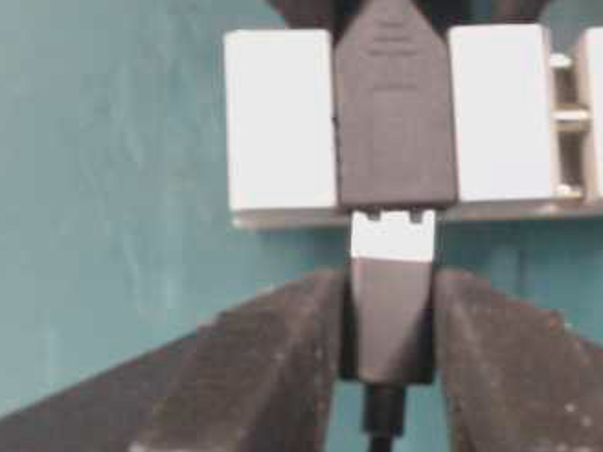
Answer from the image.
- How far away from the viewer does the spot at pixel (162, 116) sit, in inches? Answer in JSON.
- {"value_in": 7.4}
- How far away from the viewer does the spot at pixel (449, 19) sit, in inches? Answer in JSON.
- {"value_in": 7.4}
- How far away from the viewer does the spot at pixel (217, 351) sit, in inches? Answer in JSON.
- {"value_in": 4.6}
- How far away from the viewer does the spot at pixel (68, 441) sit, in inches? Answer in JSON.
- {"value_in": 3.6}
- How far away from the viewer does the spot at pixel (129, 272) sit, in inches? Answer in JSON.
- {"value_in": 7.4}
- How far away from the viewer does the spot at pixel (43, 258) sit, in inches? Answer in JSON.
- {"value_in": 7.4}
